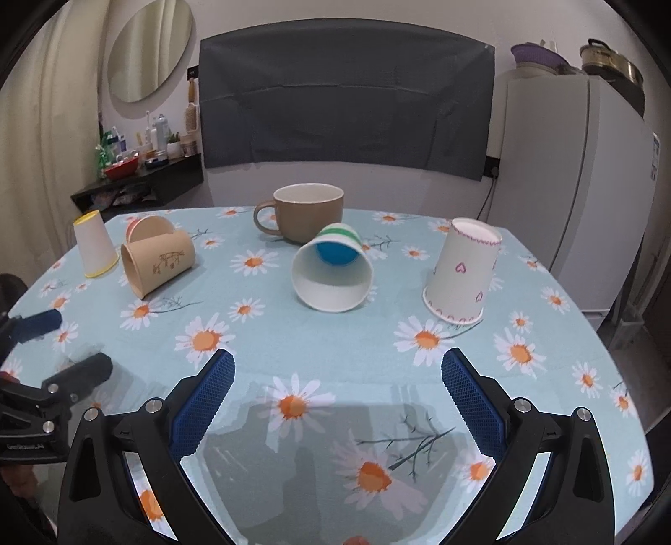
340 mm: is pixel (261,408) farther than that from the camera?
no
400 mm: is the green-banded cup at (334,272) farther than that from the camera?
no
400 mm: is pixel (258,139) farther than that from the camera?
yes
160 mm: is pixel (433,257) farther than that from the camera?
yes
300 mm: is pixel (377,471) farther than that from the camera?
no
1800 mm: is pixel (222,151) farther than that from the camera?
no
